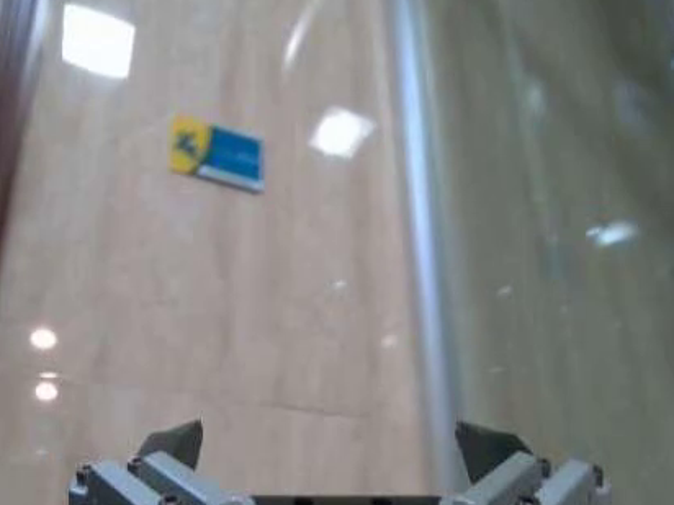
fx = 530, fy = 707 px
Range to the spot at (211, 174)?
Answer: 82.9 centimeters
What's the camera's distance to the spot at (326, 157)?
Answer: 94.3 centimeters
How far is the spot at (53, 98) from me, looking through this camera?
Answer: 79.2 centimeters
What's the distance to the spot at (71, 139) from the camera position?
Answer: 77.5 centimeters
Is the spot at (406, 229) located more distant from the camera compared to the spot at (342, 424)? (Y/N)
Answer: Y
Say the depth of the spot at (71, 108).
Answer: 78.8 centimeters
